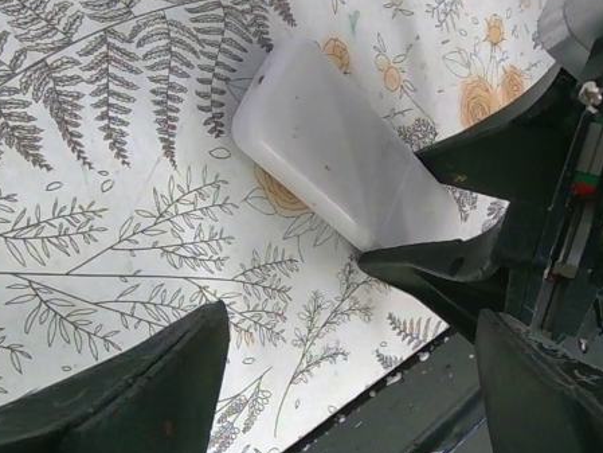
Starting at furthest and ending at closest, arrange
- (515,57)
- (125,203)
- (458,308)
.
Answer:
(515,57)
(458,308)
(125,203)

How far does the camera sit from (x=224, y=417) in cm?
23.1

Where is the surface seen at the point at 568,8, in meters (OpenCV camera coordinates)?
(0.064, -0.053, 0.135)

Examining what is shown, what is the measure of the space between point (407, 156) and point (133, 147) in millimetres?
126

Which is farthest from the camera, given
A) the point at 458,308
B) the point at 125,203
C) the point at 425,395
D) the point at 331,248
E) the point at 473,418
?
the point at 473,418

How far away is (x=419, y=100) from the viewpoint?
30.6 cm

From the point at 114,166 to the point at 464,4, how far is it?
22.9cm

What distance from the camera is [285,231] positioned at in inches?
9.86

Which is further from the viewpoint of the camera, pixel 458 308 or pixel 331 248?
pixel 331 248

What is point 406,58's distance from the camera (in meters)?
0.300

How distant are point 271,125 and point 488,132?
0.305ft

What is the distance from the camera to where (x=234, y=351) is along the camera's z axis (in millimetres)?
234

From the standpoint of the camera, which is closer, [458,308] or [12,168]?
[12,168]

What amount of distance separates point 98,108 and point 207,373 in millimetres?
112

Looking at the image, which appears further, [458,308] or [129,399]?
[458,308]

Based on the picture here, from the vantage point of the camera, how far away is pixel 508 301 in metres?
0.182

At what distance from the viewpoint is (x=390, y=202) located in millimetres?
265

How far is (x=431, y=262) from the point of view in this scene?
0.223 m

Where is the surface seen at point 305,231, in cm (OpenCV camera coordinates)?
(0.2, 0.3, 25.8)

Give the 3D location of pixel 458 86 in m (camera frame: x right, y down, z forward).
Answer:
(0.091, -0.080, 0.328)

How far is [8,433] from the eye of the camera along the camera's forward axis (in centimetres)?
7.2

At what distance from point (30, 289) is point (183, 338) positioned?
94mm

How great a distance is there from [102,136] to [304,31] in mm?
103
